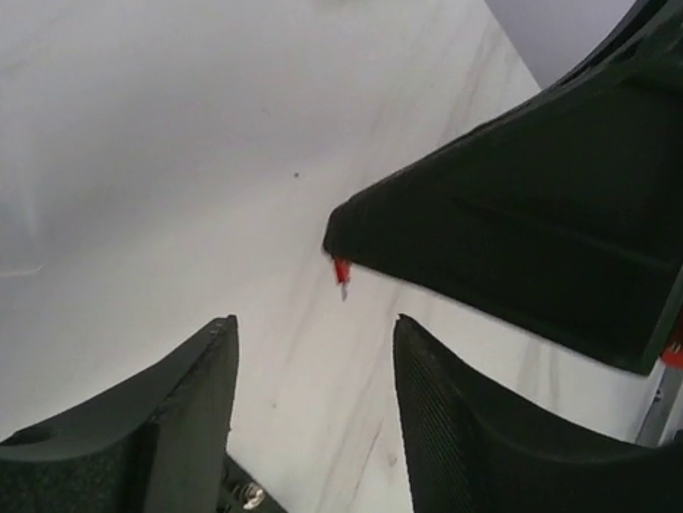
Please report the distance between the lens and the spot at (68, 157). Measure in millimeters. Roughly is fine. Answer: 248 mm
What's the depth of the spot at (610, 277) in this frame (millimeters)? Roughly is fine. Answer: 125 mm
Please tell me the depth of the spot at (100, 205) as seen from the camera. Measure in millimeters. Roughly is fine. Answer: 249 mm
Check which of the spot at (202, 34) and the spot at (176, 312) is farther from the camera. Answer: the spot at (202, 34)
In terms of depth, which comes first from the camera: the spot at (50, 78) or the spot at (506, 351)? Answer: the spot at (50, 78)
